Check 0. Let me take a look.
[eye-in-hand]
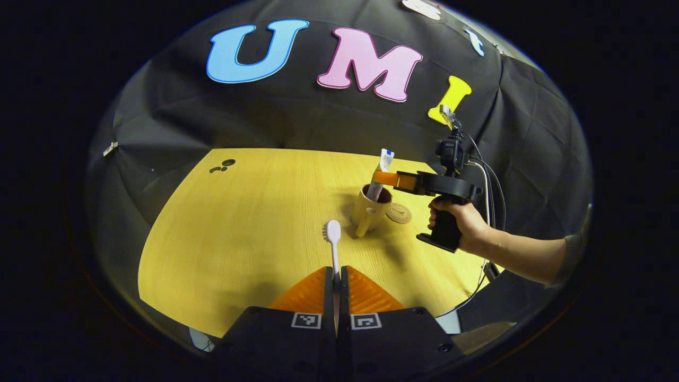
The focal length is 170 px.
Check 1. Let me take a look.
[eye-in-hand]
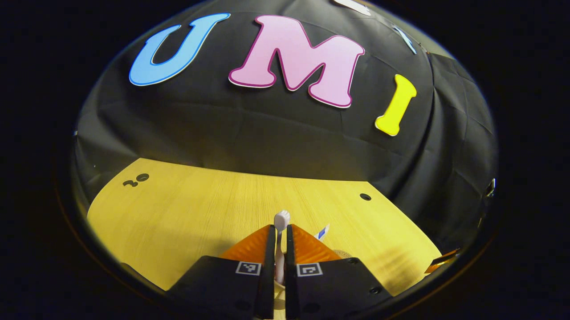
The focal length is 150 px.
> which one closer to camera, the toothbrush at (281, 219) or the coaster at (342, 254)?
The toothbrush
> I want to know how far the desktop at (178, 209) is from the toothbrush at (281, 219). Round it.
29 centimetres
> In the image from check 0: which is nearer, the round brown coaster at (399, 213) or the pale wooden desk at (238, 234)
The pale wooden desk
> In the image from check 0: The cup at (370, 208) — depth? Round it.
34 centimetres
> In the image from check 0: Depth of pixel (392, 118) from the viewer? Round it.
60 centimetres
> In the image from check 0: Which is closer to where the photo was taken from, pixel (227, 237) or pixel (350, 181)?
Pixel (227, 237)
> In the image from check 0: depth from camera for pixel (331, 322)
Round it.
6 centimetres
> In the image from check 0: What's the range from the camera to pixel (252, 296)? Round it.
23 centimetres
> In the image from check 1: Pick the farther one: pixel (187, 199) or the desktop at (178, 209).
Pixel (187, 199)
